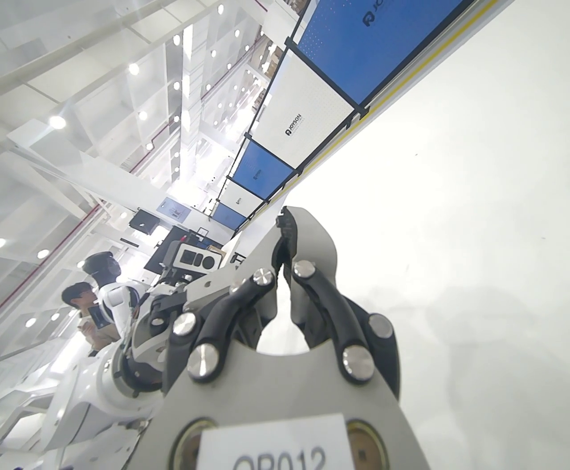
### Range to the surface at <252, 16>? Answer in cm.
About 671.5 centimeters.

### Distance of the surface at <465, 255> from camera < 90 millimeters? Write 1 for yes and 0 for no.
0

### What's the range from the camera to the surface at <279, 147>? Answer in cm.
About 318.2 centimeters.

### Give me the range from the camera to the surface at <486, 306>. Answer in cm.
About 14.5 centimeters.

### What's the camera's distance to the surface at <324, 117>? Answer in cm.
About 255.2 centimeters.

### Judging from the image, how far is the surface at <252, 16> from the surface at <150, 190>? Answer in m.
About 6.724 meters.

